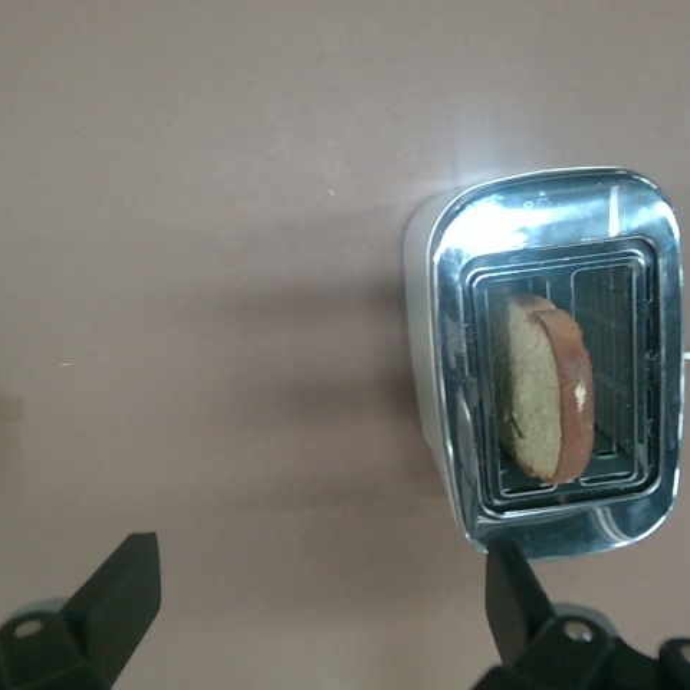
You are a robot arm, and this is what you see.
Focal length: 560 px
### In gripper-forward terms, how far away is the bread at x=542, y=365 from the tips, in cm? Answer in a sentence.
In the gripper's forward direction, the gap from the tips to the bread at x=542, y=365 measures 14.6 centimeters.

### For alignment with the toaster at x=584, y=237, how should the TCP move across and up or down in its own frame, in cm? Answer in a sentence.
Aligning the claw with the toaster at x=584, y=237 in the end effector's frame takes 14.0 centimeters to the right and 10.4 centimeters up.

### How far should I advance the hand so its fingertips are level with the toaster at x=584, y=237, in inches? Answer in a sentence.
The gripper's remaining advance to be level with the toaster at x=584, y=237 is 6.7 inches.

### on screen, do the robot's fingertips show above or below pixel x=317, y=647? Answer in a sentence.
The robot's fingertips appear above pixel x=317, y=647 in the picture.

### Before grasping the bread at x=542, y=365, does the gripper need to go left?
No.

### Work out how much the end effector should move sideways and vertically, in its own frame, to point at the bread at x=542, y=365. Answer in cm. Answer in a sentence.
The sideways and vertical offset from the gripper's axis to the bread at x=542, y=365 is 11.0 centimeters to the right and 3.3 centimeters up.

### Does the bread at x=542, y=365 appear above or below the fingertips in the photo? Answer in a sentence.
The bread at x=542, y=365 appears above the fingertips in the photo.

